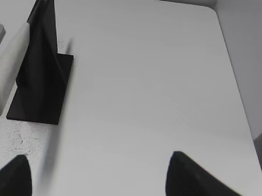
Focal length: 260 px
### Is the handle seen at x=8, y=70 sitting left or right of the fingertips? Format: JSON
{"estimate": "left"}

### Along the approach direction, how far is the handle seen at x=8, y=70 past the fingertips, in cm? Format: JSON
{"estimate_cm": 16}

